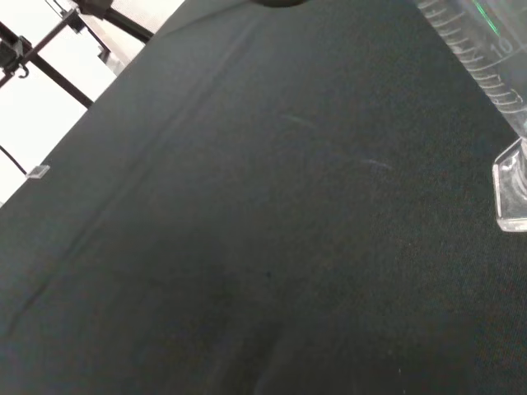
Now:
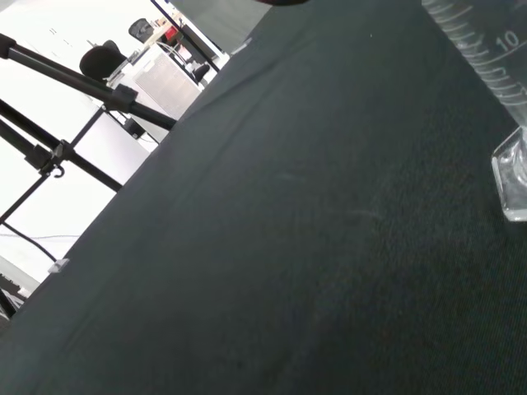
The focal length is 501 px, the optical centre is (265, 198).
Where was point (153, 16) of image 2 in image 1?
out of view
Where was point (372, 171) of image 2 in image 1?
[381, 126]
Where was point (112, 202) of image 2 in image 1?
[90, 112]
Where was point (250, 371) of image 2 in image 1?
[278, 280]
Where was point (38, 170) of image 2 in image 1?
[2, 69]
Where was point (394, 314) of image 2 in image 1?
[404, 246]
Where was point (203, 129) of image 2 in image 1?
[190, 50]
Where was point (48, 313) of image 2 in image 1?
[39, 217]
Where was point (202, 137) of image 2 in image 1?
[191, 59]
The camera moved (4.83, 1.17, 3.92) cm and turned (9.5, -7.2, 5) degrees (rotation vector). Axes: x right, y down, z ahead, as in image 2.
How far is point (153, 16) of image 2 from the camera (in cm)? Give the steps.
Same point in image 1: out of view, so can't triangulate
Depth by eye ≈ 745.0 cm
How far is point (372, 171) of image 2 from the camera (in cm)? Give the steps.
Same point in image 1: (381, 126)
Lens distortion: small
Corrected for the turn = (381, 126) rotated by (-9.5, 7.2, -5) degrees = (445, 196)
Disparity in x = 445 − 372 = 73 px
Pixels from centre = 445 − 265 = 180 px
Depth = (focal length × move right − pixels from centre × move ahead) ÷ disparity = (501 × 4.83 − 180 × 3.92) ÷ 73 = (2419.83 − 705.6) ÷ 73 = 1714.23 ÷ 73 = 23.5 cm
